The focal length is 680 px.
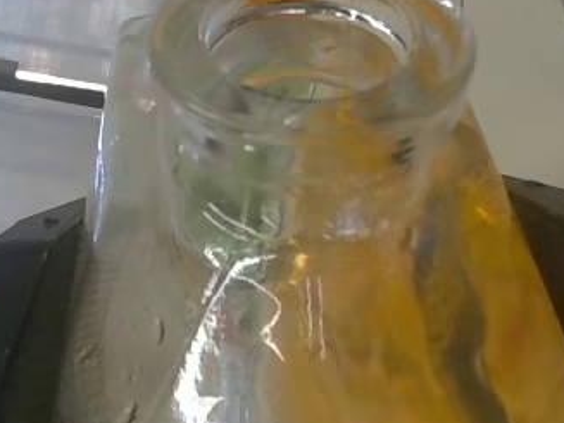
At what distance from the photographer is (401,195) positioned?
0.082 metres

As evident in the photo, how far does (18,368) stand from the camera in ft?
0.215

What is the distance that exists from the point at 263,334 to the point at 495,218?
31mm

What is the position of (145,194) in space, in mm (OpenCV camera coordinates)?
(-17, -2, 83)

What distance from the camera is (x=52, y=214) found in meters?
0.085

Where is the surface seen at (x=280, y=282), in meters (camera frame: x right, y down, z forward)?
(0.000, 0.008, 0.076)

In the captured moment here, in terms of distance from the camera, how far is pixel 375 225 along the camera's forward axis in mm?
80

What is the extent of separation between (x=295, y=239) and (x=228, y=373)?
0.054 ft

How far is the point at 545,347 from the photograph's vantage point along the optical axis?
0.076m

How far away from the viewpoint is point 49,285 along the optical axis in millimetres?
74

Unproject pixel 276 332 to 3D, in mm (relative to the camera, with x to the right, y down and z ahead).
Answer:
(-1, 13, 74)

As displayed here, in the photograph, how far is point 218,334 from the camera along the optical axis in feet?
0.242

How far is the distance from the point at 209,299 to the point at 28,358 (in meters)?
0.020

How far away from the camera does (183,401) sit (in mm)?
71

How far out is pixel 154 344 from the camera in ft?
0.242
